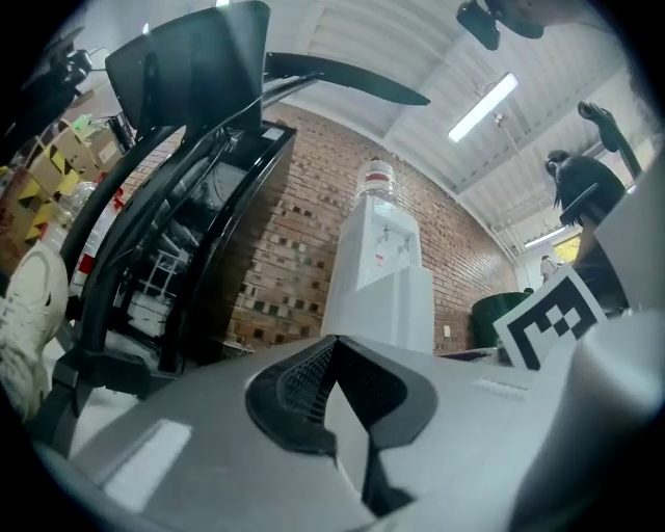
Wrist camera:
Measure the point at x=447, y=253 to the point at x=468, y=337, straight line. Answer in inches.
Answer: 34.8 inches.
Measure the point at x=314, y=164 to the point at x=244, y=194, straight line. Answer in inches.
Answer: 36.6 inches.
Measure the point at x=273, y=311 to the point at x=236, y=230, straight line. Answer in inches.
Answer: 17.0 inches.
